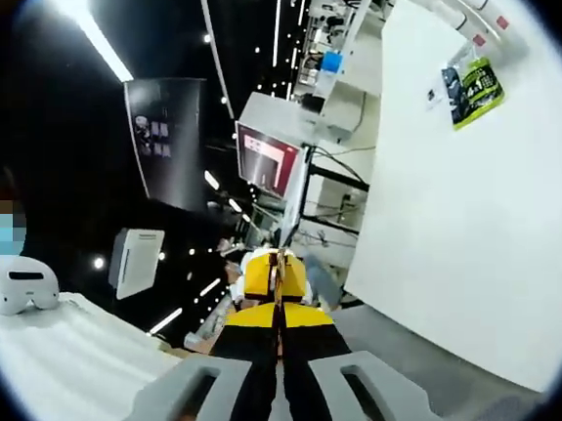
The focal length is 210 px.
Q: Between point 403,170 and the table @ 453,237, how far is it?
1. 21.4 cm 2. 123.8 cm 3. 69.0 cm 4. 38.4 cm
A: 1
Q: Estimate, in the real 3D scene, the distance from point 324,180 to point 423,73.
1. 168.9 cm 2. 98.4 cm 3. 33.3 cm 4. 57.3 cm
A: 1
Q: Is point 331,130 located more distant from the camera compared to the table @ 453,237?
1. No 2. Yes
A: 2
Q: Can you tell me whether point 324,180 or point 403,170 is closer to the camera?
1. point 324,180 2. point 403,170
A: 2
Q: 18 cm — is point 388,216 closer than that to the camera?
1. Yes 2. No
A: 2
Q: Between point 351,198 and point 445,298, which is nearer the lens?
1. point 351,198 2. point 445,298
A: 2
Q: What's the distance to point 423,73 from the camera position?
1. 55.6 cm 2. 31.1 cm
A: 2
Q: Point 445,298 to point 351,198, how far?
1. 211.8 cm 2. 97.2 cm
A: 1
